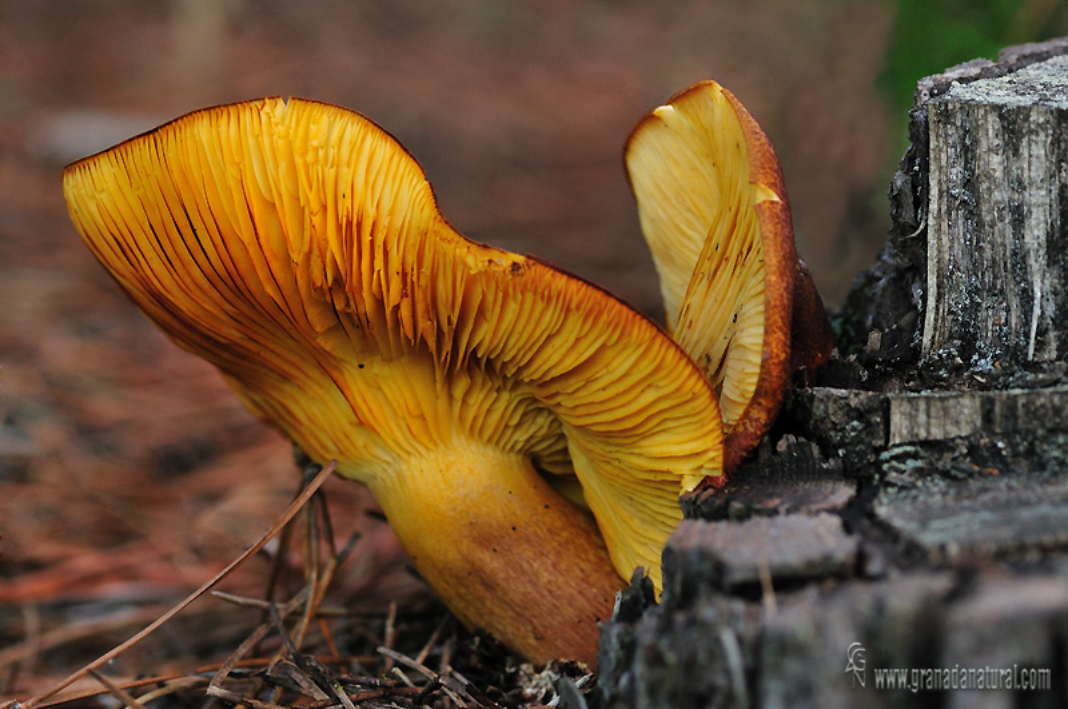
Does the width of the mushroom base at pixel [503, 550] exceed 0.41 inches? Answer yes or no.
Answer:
Yes.
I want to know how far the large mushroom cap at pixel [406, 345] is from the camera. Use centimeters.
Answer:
Maybe 13.9 centimeters.
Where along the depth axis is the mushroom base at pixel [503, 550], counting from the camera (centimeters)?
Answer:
About 14.9 centimeters.
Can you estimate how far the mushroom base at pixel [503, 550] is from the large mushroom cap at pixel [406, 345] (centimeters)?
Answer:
That's roughly 3.5 centimeters.
